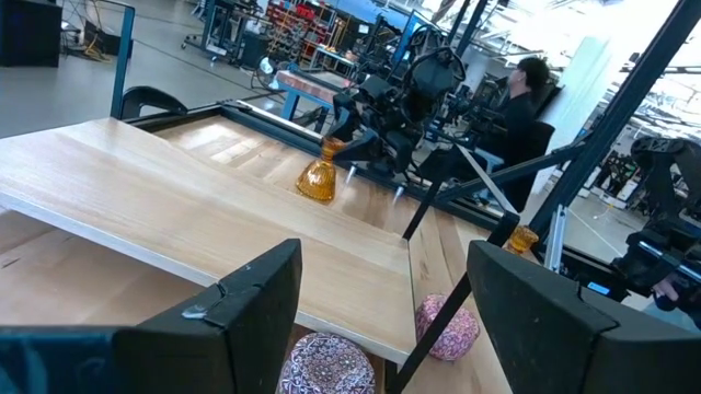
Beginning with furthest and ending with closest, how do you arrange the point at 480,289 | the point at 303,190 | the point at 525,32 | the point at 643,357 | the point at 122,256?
the point at 525,32
the point at 303,190
the point at 122,256
the point at 480,289
the point at 643,357

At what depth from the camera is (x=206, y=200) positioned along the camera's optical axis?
34.8cm

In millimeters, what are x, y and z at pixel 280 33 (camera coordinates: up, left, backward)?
(1688, 729, -3562)

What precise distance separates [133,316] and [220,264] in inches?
2.83

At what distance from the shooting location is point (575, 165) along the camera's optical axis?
69.5cm

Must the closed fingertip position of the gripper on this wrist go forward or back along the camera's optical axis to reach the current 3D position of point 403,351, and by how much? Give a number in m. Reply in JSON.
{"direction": "forward", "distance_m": 0.163}

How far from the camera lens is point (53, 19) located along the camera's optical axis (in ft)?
8.354

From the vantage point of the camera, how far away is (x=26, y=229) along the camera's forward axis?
0.953 feet

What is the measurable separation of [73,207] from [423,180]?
2.065ft

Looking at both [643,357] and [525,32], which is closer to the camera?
[643,357]

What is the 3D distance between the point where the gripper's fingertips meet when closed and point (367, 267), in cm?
25.6

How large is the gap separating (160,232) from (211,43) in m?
4.150

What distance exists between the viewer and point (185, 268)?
266mm

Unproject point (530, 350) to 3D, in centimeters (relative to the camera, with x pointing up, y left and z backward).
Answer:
(-3.2, -3.8, -7.6)

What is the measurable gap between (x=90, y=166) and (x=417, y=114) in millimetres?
420

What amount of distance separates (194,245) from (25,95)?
2658 millimetres

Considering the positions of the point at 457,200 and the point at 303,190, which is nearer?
the point at 303,190

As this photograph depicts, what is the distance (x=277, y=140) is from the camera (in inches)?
31.85

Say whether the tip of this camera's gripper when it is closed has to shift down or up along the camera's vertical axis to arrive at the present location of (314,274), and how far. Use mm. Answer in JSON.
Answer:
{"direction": "down", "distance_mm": 46}

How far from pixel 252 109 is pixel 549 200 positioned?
72.4 centimetres

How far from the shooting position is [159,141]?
42.7cm

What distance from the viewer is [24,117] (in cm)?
184.1

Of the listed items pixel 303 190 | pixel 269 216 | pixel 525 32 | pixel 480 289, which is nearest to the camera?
pixel 480 289

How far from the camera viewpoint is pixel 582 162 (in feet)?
2.239

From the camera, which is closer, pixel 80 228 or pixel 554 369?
pixel 554 369

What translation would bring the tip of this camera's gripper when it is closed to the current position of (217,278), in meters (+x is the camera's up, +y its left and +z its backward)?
(-0.040, 0.112, -0.156)

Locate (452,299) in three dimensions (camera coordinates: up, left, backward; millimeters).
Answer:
(-69, -70, -247)
